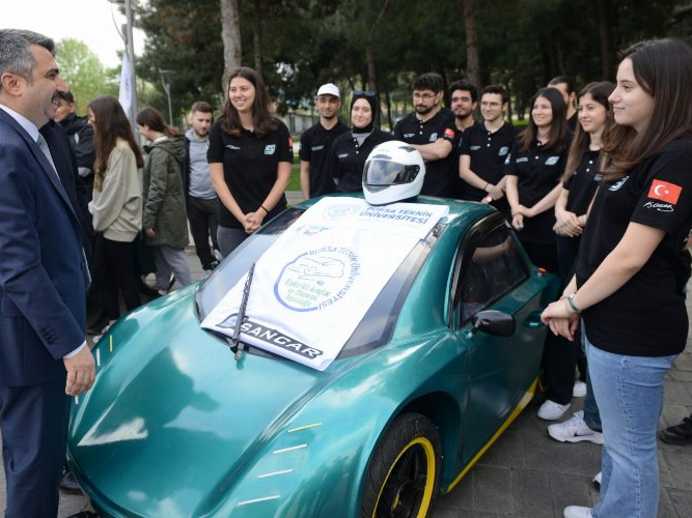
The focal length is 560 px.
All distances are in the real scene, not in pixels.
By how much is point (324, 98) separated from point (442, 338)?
10.7 ft

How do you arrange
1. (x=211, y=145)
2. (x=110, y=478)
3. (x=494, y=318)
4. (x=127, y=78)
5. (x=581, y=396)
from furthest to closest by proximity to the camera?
(x=127, y=78), (x=211, y=145), (x=581, y=396), (x=494, y=318), (x=110, y=478)

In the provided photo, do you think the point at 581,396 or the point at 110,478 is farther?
the point at 581,396

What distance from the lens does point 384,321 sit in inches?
93.9

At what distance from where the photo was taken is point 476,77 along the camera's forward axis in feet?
50.9

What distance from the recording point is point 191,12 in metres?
19.9

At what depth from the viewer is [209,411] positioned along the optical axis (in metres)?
2.09

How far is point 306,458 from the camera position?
5.97 feet

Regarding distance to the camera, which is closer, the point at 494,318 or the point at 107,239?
the point at 494,318

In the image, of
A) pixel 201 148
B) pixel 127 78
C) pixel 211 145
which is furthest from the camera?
pixel 127 78

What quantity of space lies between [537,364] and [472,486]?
917 millimetres

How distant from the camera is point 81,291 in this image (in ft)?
7.18

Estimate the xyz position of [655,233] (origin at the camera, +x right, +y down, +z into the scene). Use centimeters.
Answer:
(102, -8, 185)

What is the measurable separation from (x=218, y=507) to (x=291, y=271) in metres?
1.19

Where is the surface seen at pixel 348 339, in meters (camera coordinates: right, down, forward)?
(0.01, 0.34, 2.32)

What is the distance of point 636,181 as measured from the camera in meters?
1.92

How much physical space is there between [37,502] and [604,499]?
2.21 metres

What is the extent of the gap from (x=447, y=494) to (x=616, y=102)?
189 centimetres

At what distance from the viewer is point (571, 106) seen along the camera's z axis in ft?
16.5

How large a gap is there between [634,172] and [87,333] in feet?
14.8

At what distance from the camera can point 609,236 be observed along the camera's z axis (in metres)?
2.03

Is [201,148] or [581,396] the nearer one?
[581,396]

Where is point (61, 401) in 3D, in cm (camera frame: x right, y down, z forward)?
(-110, 55, 213)
